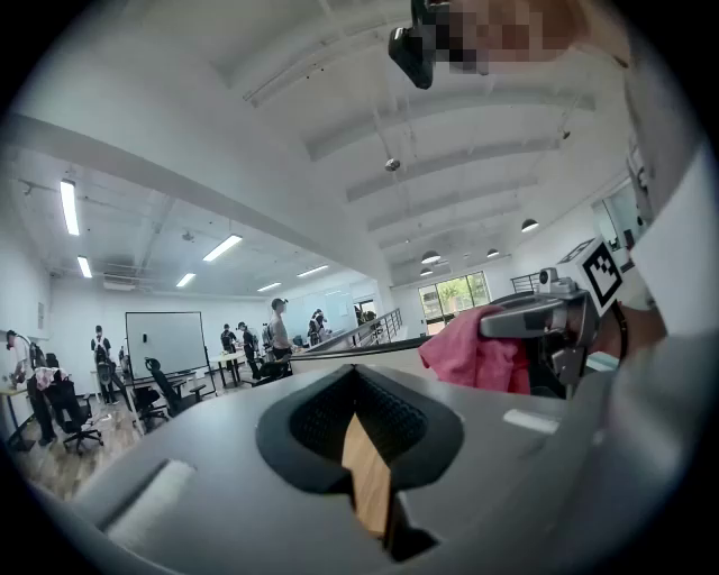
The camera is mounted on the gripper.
[request] Which is nearer in depth, the spot at (365, 178) or the cloth near (478, 354)?
[reply] The cloth near (478, 354)
[request] Please tell me whether the spot at (356, 230) or the spot at (214, 249) is farther from the camera.
[reply] The spot at (356, 230)
[request] From this vantage point, how far off is the spot at (327, 245)? Answer in feet.
[reply] 7.4 ft
[request] Less than 3.6 ft between the lens and the spot at (312, 230)? Return a boolean.
[reply] False
[request] Compute the norm of the vector from the spot at (312, 230) to the spot at (348, 274). Answer in feet.
[reply] 13.7 ft
